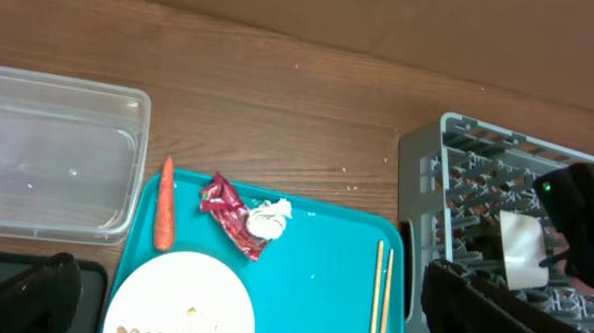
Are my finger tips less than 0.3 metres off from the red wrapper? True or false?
false
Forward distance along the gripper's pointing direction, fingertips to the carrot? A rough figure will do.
0.31 metres
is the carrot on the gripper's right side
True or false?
false
